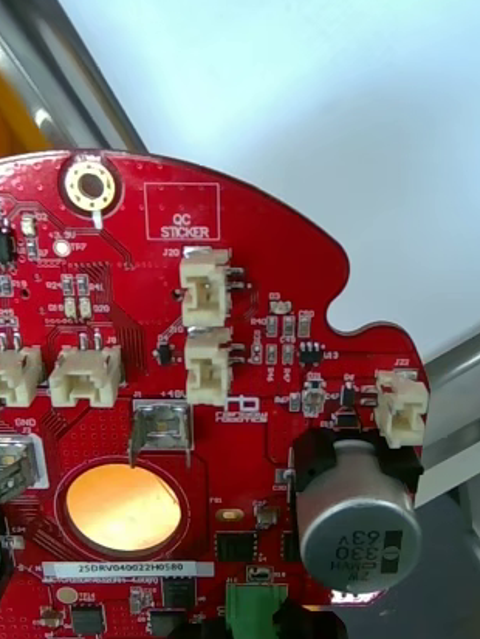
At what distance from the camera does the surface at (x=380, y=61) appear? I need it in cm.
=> About 20.8cm
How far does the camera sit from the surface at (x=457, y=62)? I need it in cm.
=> About 21.2cm
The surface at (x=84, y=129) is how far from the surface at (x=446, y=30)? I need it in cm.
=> About 12.6cm
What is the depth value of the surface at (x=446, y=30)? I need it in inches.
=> About 8.2in
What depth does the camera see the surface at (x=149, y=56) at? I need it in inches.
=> About 7.8in
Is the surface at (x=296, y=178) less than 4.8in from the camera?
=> No
